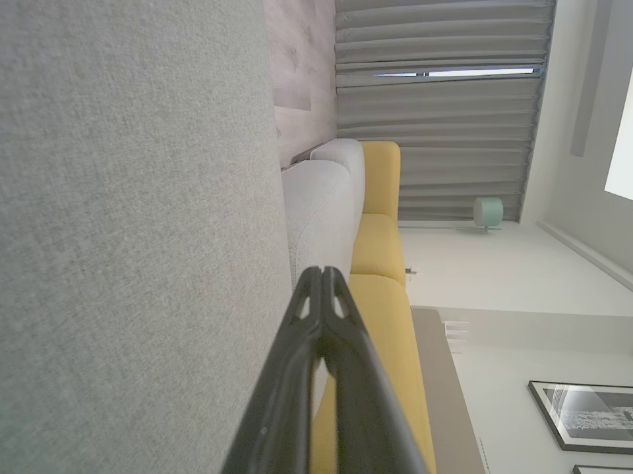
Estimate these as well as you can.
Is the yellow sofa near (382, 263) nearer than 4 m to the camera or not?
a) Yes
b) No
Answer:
a
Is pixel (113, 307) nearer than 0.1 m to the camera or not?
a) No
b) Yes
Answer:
a
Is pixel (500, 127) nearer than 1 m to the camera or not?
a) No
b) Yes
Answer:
a
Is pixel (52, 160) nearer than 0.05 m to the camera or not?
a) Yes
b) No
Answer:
b
